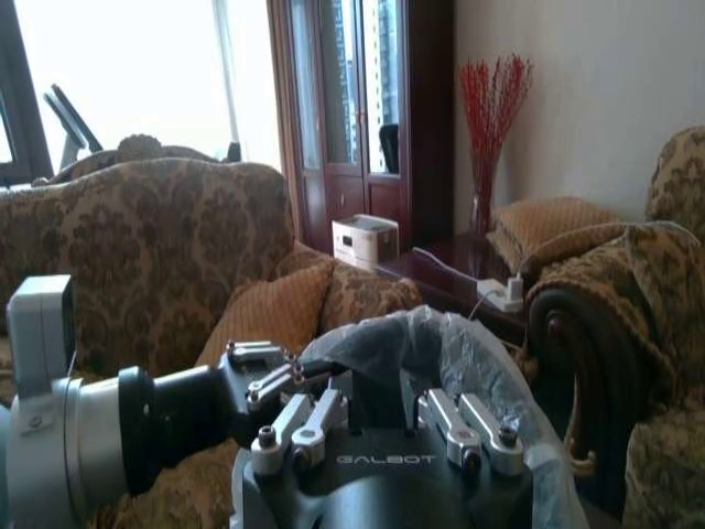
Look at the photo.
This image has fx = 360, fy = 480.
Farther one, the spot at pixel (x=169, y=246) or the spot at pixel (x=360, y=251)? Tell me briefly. The spot at pixel (x=360, y=251).
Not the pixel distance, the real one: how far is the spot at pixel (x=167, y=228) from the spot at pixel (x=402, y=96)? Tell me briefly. Approximately 1.47 metres.
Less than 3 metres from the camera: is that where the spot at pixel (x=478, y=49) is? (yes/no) Yes.
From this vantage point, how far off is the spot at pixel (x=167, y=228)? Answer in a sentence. It's about 1.25 metres away.
